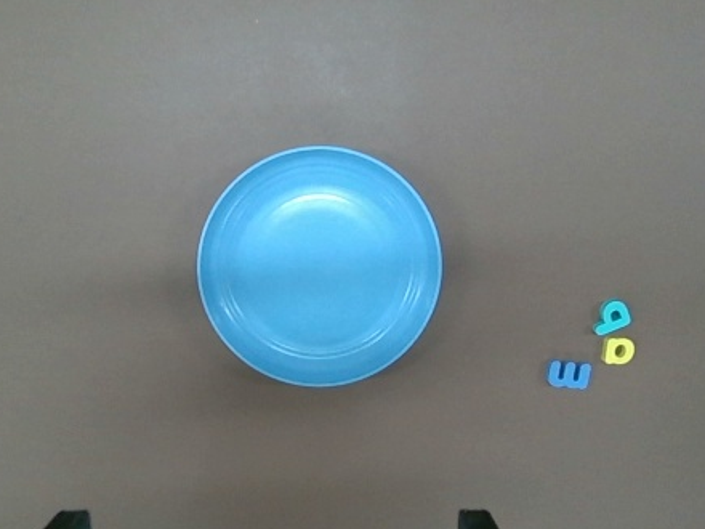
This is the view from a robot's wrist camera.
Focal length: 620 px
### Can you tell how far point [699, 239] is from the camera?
approximately 22 in

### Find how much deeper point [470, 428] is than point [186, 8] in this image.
approximately 3 in

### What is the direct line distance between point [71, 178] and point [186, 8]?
approximately 6 in

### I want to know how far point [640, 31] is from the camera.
approximately 20 in

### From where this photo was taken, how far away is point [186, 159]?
approximately 20 in

